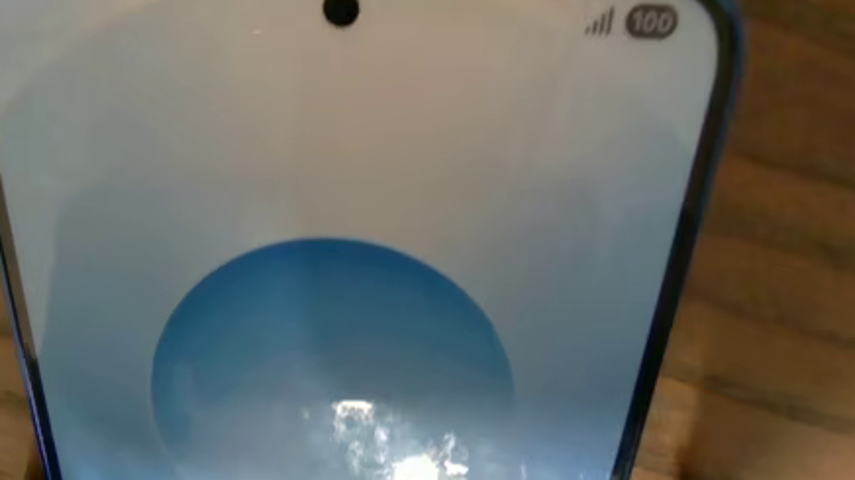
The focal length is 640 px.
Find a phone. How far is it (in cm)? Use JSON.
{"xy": [348, 157], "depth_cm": 6.8}
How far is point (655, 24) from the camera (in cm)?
6.3
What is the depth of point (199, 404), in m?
0.080
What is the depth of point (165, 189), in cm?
7.0
